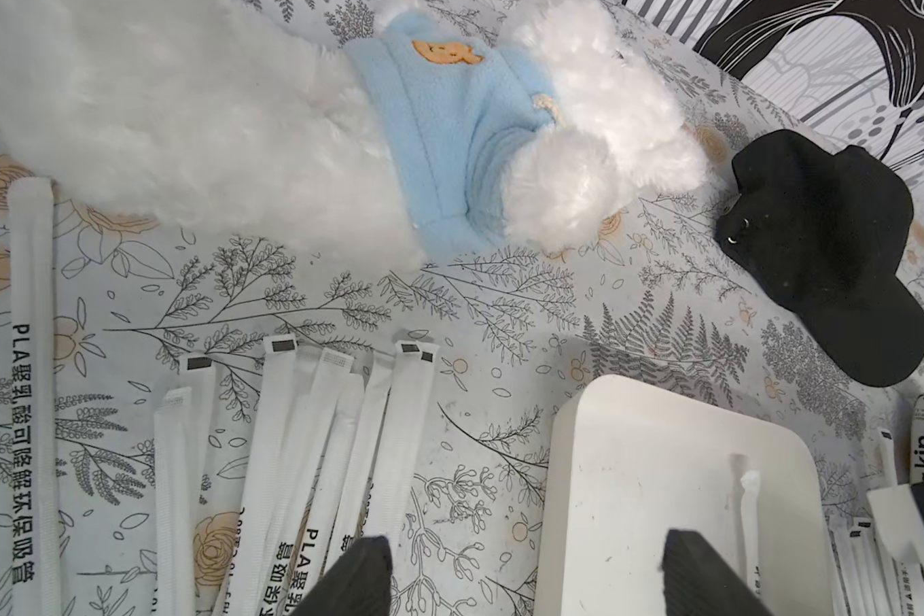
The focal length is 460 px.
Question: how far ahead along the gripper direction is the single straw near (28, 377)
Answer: 0.085 meters

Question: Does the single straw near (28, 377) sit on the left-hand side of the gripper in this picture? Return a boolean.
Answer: True

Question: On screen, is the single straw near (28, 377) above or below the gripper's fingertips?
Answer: Above

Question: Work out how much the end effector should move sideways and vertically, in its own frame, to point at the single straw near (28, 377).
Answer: 0.193 meters to the left / 0.021 meters down

